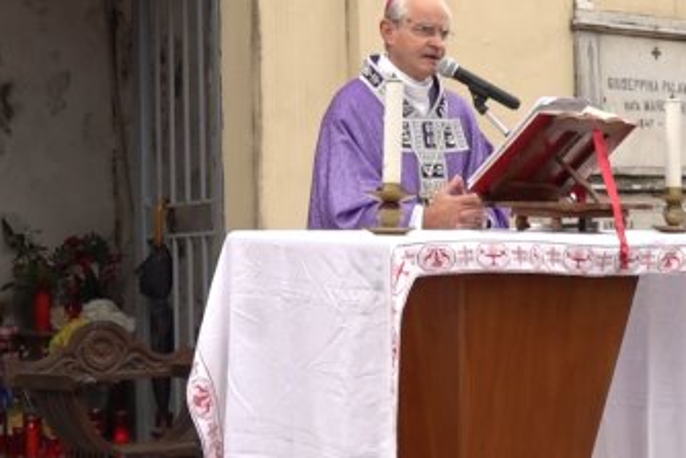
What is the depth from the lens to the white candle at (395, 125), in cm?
461.3
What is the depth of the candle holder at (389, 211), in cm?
459.8
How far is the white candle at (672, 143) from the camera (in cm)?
509.0
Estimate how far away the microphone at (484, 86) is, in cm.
504.3
